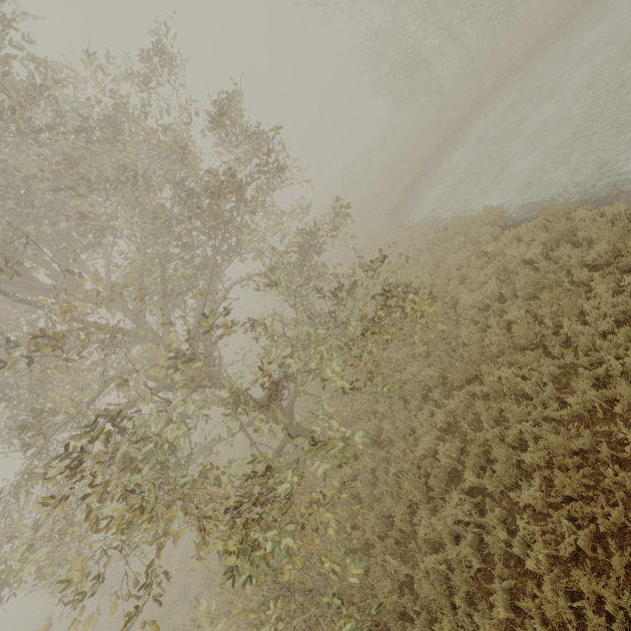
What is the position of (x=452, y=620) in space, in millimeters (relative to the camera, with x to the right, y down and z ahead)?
(2163, 4814, 5080)

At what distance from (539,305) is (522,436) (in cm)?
331

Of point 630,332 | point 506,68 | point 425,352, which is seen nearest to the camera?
point 630,332

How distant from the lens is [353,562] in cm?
759

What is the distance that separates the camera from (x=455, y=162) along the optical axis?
17556 millimetres

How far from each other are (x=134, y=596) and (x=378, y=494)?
5750 millimetres

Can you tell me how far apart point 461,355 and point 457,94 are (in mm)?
23777

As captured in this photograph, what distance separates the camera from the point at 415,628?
5.90m

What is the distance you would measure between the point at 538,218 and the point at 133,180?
35.6 feet

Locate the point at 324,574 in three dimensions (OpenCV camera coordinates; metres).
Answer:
(0.21, 6.26, 7.78)

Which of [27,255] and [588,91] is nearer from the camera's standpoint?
[27,255]

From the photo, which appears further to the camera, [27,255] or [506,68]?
[506,68]

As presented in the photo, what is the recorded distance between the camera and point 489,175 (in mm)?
14119

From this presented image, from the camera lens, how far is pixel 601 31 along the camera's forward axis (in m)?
14.2

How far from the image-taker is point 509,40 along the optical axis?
2172cm

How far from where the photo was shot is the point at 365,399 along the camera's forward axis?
35.1 feet

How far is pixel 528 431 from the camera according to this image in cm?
626

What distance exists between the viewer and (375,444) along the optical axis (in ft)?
30.8

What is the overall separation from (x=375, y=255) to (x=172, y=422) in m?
13.3

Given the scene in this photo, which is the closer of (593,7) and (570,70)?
(570,70)

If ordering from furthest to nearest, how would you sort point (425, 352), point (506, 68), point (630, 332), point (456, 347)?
point (506, 68) → point (425, 352) → point (456, 347) → point (630, 332)

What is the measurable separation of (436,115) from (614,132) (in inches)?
675

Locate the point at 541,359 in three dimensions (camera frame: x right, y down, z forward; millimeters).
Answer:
(4910, 941, 6961)
